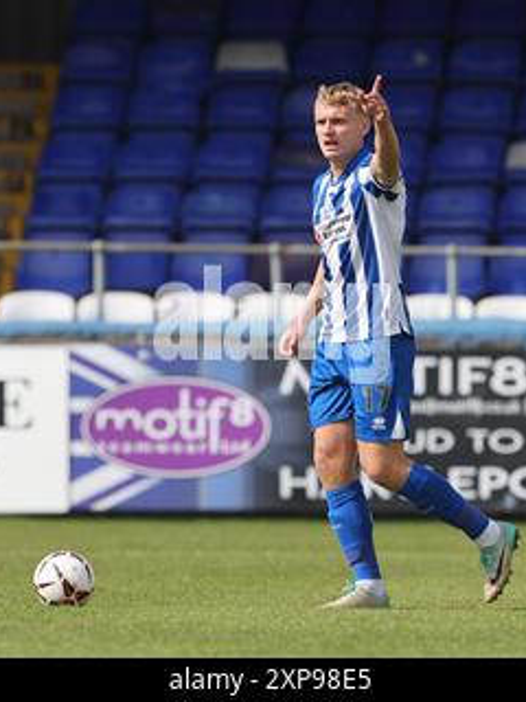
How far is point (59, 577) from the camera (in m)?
10.266
